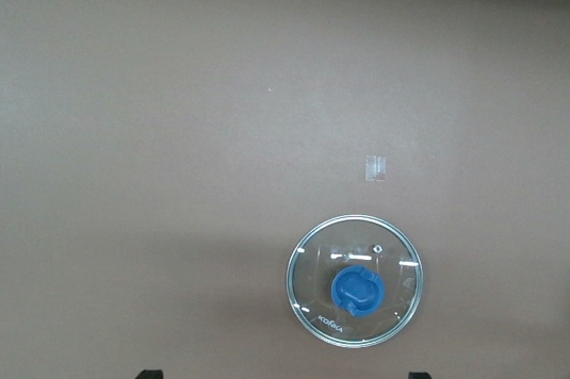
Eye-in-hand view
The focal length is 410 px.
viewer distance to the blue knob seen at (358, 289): 47.3 centimetres
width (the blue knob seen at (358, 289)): 6.0 centimetres
